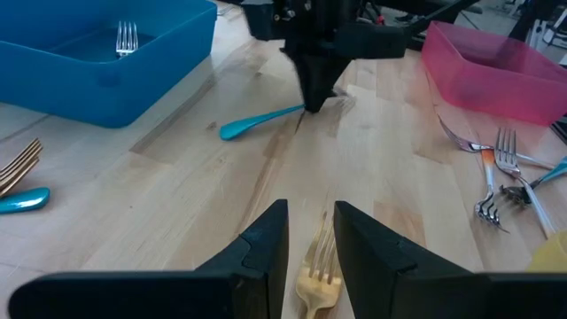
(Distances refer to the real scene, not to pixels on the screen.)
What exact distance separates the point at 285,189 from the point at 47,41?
0.364 metres

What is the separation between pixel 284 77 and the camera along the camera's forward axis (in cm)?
41.9

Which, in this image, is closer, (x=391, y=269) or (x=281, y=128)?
(x=391, y=269)

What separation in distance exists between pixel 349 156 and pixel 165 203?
7.16 inches

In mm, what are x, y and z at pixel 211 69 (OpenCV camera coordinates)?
(-105, -130, 400)

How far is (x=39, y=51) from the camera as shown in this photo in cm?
21.8

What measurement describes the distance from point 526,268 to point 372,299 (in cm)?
23.6

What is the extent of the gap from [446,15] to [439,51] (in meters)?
0.190

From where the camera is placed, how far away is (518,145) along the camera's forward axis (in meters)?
0.384

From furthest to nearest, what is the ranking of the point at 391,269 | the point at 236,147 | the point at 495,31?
the point at 495,31
the point at 236,147
the point at 391,269

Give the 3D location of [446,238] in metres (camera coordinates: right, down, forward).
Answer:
(0.133, 0.063, 0.236)

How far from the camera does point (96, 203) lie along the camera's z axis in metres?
0.206

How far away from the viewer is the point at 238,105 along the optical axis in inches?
13.39

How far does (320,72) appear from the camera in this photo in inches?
12.21

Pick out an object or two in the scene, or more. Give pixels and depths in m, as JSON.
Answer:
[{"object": "blue bin", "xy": [84, 74], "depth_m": 0.226}, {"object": "gold fork", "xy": [318, 267], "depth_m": 0.197}]

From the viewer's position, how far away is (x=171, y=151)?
0.854 ft

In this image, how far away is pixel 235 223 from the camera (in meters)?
0.213

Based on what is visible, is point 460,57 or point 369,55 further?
point 460,57
